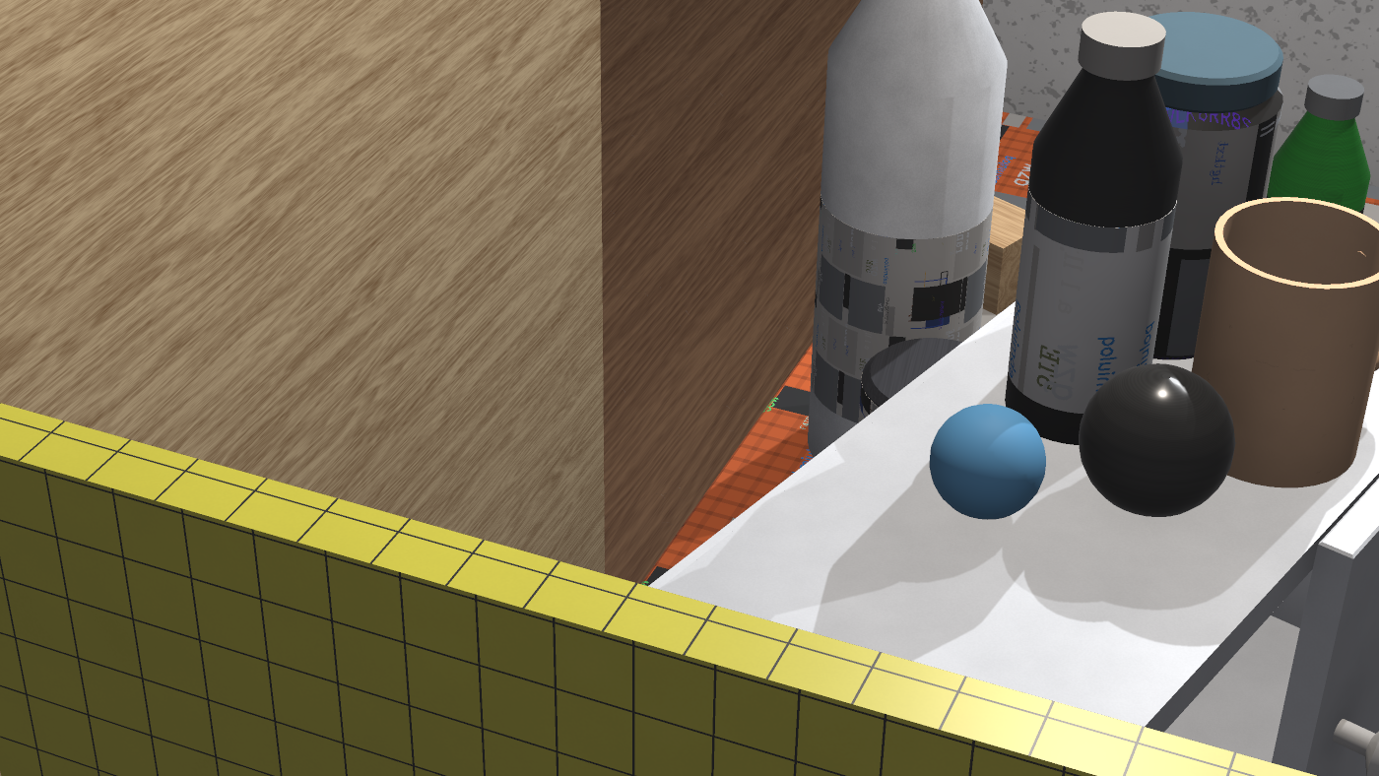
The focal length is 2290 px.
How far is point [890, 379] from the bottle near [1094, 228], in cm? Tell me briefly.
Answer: approx 28.2 cm
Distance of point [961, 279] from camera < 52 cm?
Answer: Nope
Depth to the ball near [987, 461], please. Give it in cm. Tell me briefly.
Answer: Depth: 82.5 cm.
